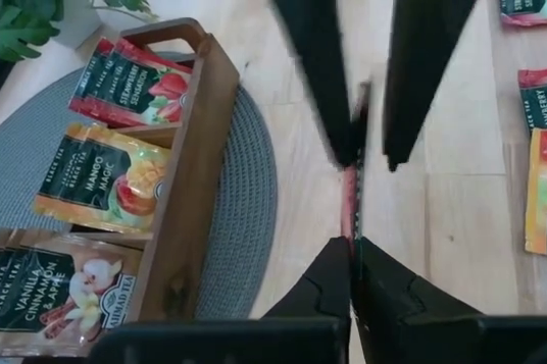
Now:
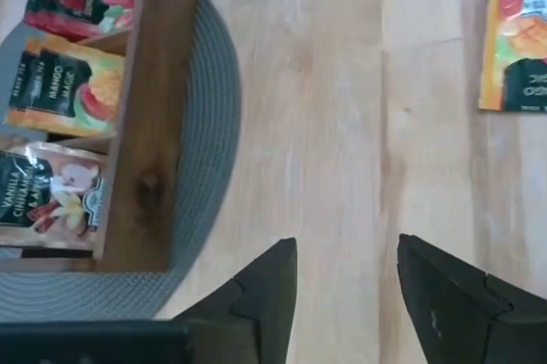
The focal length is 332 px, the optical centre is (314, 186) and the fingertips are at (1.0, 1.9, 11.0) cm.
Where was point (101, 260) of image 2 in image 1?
out of view
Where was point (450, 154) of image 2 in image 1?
[498, 291]
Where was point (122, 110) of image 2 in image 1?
[162, 211]
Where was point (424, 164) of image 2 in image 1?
[470, 298]
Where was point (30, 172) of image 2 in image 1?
[51, 270]
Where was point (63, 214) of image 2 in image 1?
[78, 317]
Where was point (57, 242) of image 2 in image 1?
[66, 349]
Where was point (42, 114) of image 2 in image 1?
[73, 205]
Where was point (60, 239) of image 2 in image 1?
[70, 345]
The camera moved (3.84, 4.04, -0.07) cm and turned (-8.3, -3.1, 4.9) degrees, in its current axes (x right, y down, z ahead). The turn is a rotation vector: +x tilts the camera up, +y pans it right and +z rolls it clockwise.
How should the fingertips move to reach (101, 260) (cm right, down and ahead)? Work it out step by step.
Same point in image 1: out of view, so can't triangulate
Depth by eye: about 18.1 cm
Right of the camera: about -11.8 cm
Down from the camera: about 4.1 cm
Offset = (right, down, depth) - fingertips = (-11.8, 4.1, 18.1) - (1.0, 1.9, 11.0) = (-12.8, 2.2, 7.1) cm
Between the fingers? no
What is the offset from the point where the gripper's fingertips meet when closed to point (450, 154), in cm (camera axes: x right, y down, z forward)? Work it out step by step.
Same point in image 1: (498, 291)
Lens distortion: small
Without the rotation = (498, 291) rotated by (8.3, 3.1, -4.9) degrees = (522, 226)
Disparity in x = 522 - 450 = 72 px
Pixels from centre = 522 - 314 = 208 px
Depth = (focal length * move right - pixels from centre * move ahead) / disparity = (332 * 3.84 - 208 * (-0.07)) / 72 = (1274.88 - (-14.56)) / 72 = 1289.44 / 72 = 17.9 cm
Right of the camera = (x - centre x) * depth / focal length = (450 - 314) * 17.9 / 332 = 7.3 cm
Down from the camera = (y - centre y) * depth / focal length = (154 - 186) * 17.9 / 332 = -1.7 cm
Offset = (right, down, depth) - fingertips = (7.3, -1.7, 17.9) - (1.0, 1.9, 11.0) = (6.3, -3.6, 6.9) cm
Between the fingers? no
